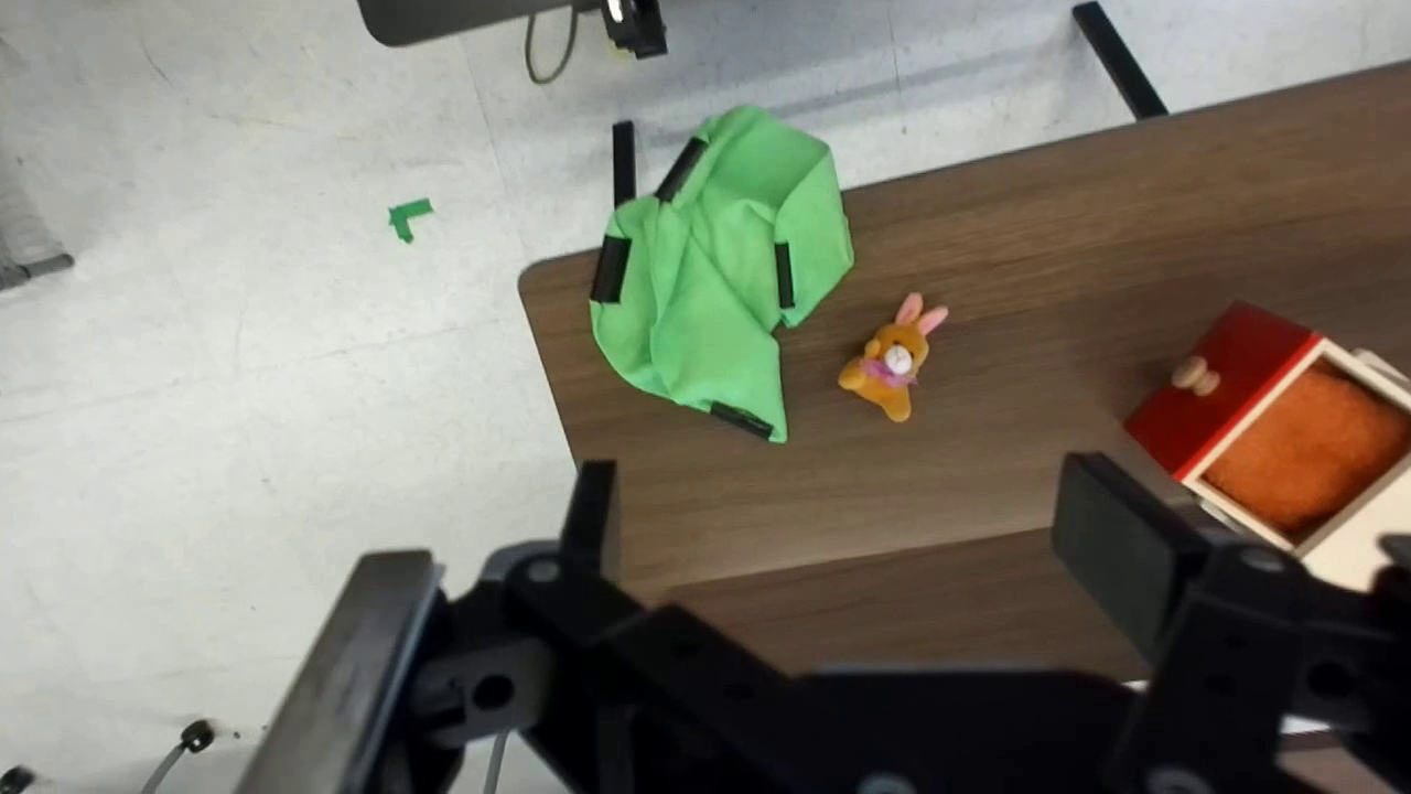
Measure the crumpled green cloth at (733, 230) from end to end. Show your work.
Physical span: about 21.3 cm
Opposite edges: (670, 401), (776, 119)
Span in pixels = sqrt((776 - 670)^2 + (401 - 119)^2) = 301 px
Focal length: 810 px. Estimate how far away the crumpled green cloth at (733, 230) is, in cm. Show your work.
Depth = focal length * physical span / span in pixels = 810 * 21.3 / 301 = 57.3 cm
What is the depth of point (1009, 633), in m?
0.68
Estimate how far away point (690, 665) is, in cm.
8.8
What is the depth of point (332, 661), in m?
0.09
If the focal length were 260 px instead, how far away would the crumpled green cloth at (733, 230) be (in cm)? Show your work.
Depth = focal length * physical span / span in pixels = 260 * 21.3 / 301 = 18.4 cm
